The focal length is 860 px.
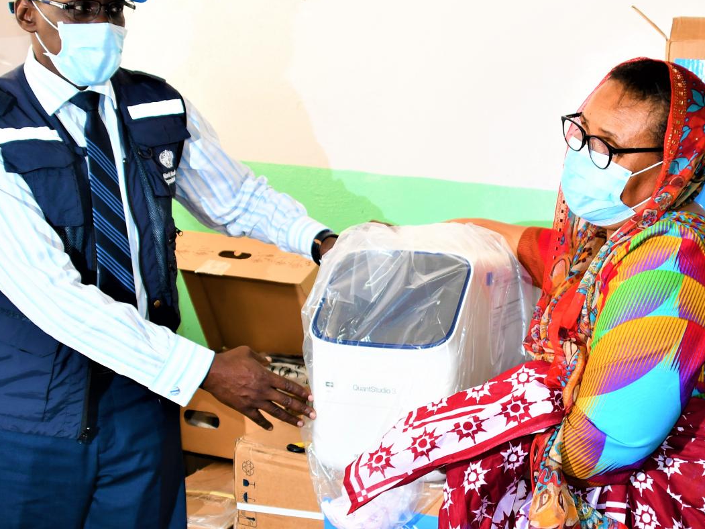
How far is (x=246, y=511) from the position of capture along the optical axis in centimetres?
204

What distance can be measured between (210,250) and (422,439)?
131 centimetres

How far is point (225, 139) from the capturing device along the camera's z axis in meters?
2.83

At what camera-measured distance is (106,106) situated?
174 cm

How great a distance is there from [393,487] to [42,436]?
686 mm

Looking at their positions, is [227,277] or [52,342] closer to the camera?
[52,342]

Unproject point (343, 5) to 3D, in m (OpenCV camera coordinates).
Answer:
(-0.03, -0.78, 2.59)

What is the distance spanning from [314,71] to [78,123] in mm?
1108

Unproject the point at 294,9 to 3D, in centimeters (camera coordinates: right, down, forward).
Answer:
(-18, -78, 267)

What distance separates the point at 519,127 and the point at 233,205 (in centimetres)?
91

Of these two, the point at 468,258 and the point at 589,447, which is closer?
the point at 589,447

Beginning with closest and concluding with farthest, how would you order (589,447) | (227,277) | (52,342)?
(589,447) → (52,342) → (227,277)

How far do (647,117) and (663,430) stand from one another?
0.47 m

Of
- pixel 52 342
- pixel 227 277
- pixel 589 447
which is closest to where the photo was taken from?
pixel 589 447

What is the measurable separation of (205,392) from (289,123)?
0.88m

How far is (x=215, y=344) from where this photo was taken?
2.59m

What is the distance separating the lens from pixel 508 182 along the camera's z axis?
96.8 inches

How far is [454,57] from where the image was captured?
248cm

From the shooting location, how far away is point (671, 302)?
1.12 m

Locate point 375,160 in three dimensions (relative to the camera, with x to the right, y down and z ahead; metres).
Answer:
(0.07, -0.31, 2.62)

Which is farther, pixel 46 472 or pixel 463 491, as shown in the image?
pixel 46 472

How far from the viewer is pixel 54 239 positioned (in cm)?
160

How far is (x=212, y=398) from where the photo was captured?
2.36m
